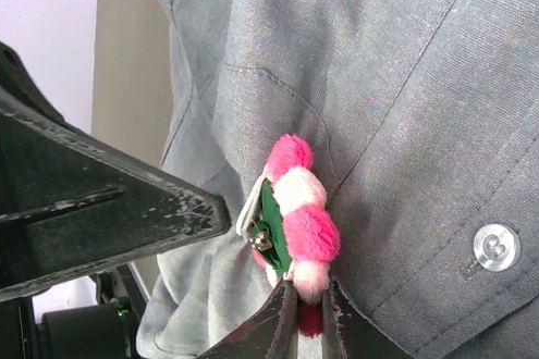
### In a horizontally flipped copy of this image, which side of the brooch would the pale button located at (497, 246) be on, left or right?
Left.

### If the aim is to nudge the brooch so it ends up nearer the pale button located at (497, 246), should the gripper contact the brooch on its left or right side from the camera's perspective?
Left.

